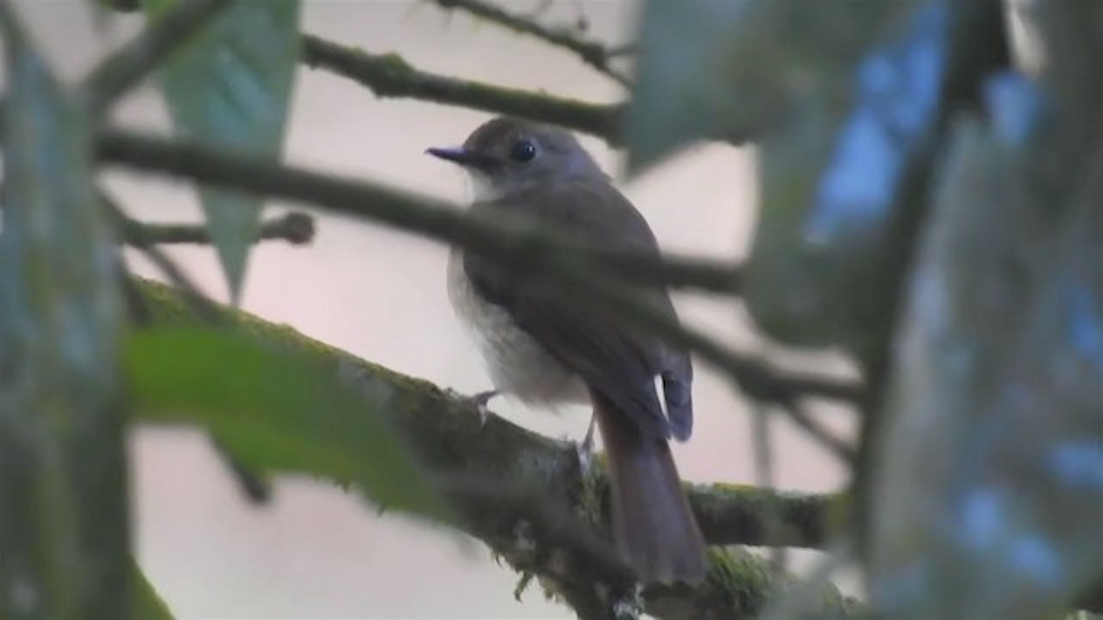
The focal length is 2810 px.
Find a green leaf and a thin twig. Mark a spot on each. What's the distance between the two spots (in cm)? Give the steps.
Green leaf: at (274, 410), depth ~ 49.8 cm
Thin twig: at (461, 233), depth ~ 51.1 cm
Gap in the image plane ~ 4.5 cm
Depth gap = 51.1 - 49.8 = 1.3 cm
Distance = sqrt(gap in the image plane**2 + depth gap**2) = sqrt(4.5**2 + 1.3**2) = 4.7 cm
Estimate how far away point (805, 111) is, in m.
0.502
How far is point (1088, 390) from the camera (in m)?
0.493
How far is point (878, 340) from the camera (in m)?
0.505
